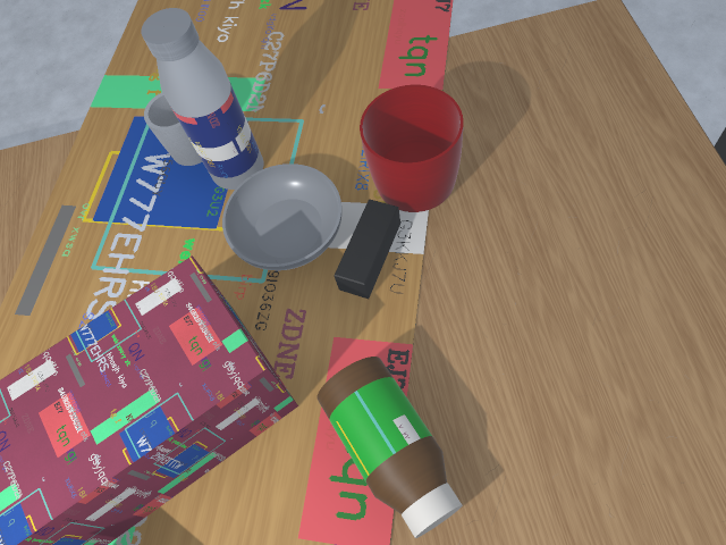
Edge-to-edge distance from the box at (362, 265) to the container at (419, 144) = 0.8 centimeters
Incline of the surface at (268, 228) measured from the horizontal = 0°
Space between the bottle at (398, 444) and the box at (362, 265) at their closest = 5.1 centimeters
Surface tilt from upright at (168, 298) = 90°
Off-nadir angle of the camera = 28°
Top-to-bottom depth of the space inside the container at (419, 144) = 5.4 centimeters
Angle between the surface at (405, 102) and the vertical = 1°
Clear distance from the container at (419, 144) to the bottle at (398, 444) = 11.6 centimeters
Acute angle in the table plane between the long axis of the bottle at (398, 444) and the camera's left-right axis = 59°
